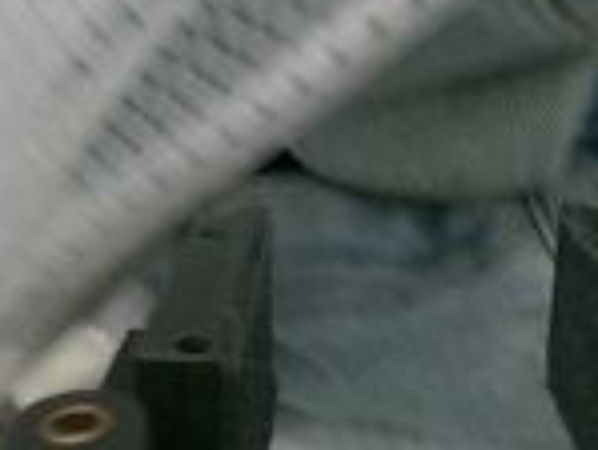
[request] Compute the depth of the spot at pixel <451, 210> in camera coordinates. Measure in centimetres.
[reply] I'd say 17 cm.
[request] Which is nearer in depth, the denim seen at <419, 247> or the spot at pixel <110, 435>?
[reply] Going with the spot at pixel <110, 435>.
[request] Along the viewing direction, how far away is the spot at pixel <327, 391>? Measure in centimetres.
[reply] 18 cm or so.
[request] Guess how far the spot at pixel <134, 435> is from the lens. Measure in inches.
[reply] Roughly 3 in from the viewpoint.
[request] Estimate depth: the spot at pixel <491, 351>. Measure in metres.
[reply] It's roughly 0.17 m from the lens.
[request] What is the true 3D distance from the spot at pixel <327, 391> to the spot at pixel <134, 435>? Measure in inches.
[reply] Estimated: 4 in.
